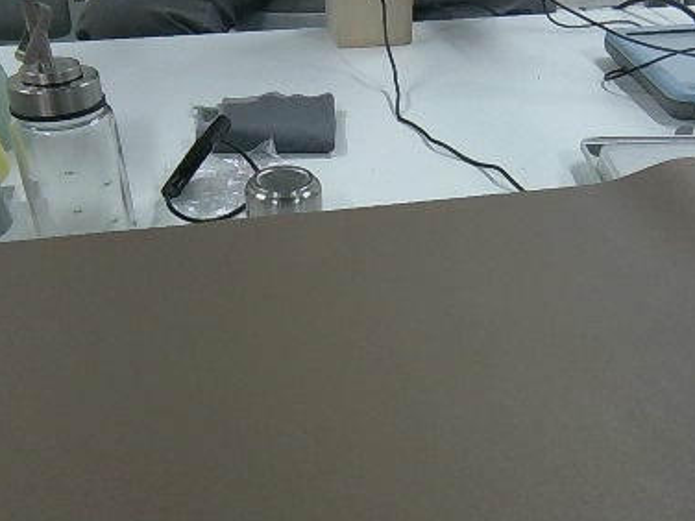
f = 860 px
Depth to point x=333, y=322, please. Answer: 15.8 inches
Is point x=291, y=37 farther from the camera than point x=586, y=364? Return a boolean. Answer: true
What's the range from the camera to point x=348, y=4? Answer: 40.8 inches
From the camera's viewpoint, is point x=431, y=21 closer in than point x=161, y=329? Return a boolean. Answer: false
Checking: how far is point x=586, y=364 from point x=333, y=322? Answer: 4.6 inches
